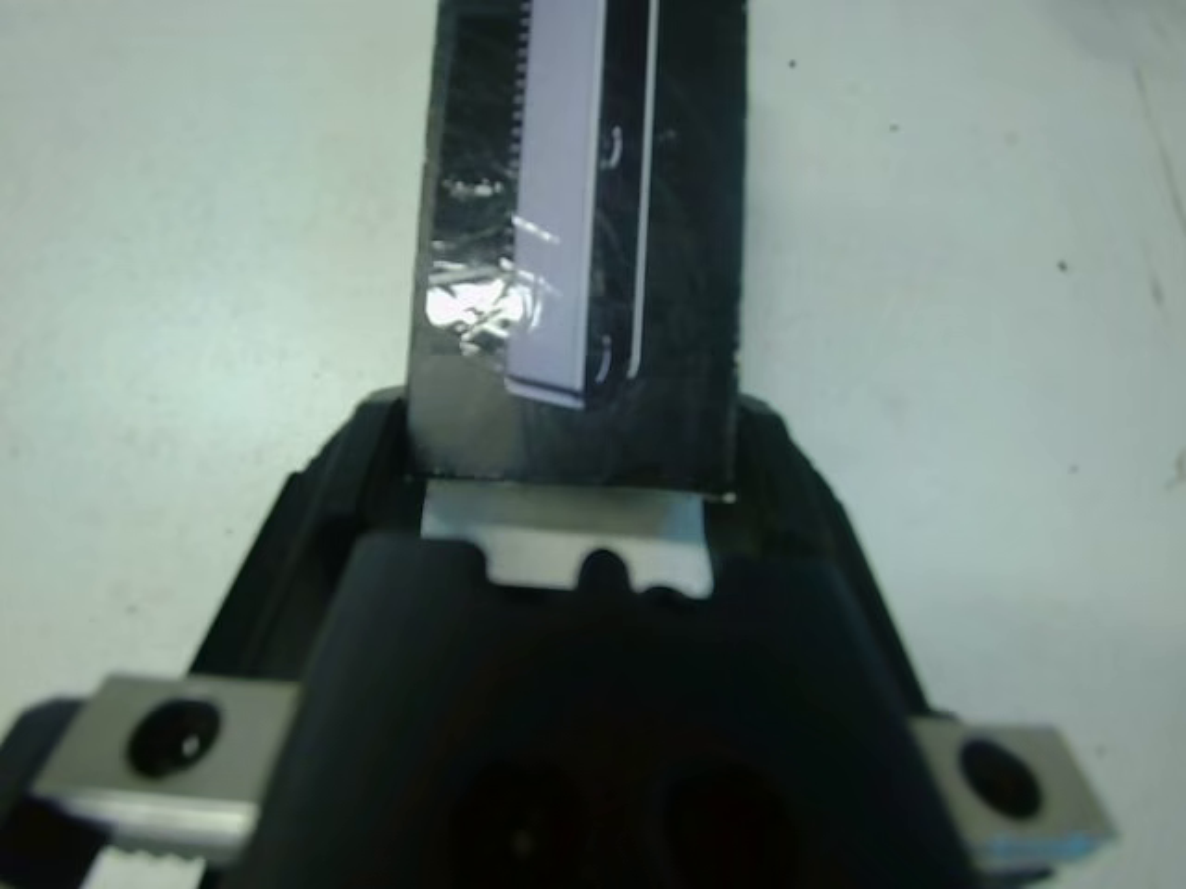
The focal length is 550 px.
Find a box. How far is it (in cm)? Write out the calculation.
Position in the image: (579, 300)
Opposite edges: (421, 236), (739, 247)
Apparent size = √((739 − 421)² + (247 − 236)²) = 318 px
Real size ≈ 5.6 cm
Distance from the camera = focal length × real size ÷ apparent size = 550 × 5.6 ÷ 318 = 9.7 cm
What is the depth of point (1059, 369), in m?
0.159
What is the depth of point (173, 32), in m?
0.139
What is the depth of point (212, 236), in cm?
13.4
